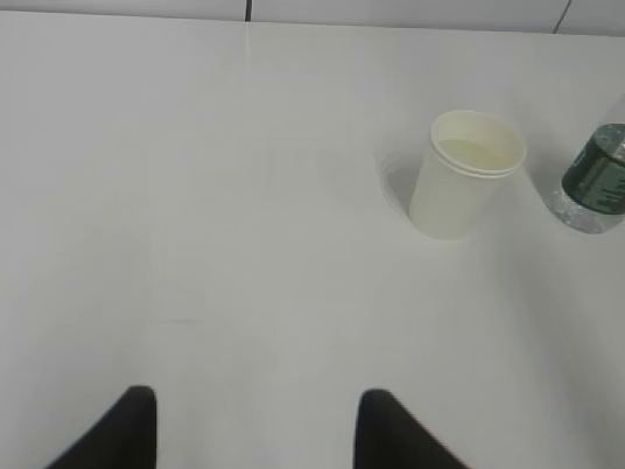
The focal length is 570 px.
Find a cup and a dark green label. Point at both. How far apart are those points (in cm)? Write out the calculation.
Cup: pixel (476, 151), depth ≈ 45.7 cm
Dark green label: pixel (592, 181), depth ≈ 46.5 cm
Offset across the image ≈ 9.9 cm
Depth offset = 46.5 − 45.7 = 0.8 cm
Distance = √(offset across the image² + depth offset²) = √(9.9² + 0.8²) = 9.9 cm
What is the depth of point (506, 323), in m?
0.425
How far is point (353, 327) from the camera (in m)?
0.410
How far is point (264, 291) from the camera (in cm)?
42.3
